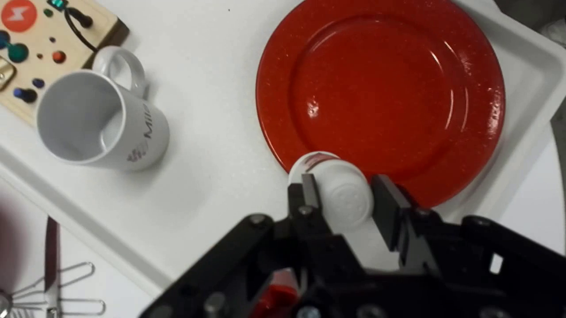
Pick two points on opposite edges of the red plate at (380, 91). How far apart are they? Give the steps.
Physical size: about 25.8 cm
Opposite edges: (257, 103), (504, 103)
Size in pixels = 504 - 257 = 247 px
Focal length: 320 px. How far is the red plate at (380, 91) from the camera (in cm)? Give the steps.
Distance from the camera = focal length * physical size / size in pixels = 320 * 25.8 / 247 = 33.4 cm
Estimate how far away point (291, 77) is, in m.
0.364
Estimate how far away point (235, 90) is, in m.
0.383
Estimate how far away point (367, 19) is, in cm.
37.1
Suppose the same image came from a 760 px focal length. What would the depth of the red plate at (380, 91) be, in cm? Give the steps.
Distance from the camera = focal length * physical size / size in pixels = 760 * 25.8 / 247 = 79.4 cm
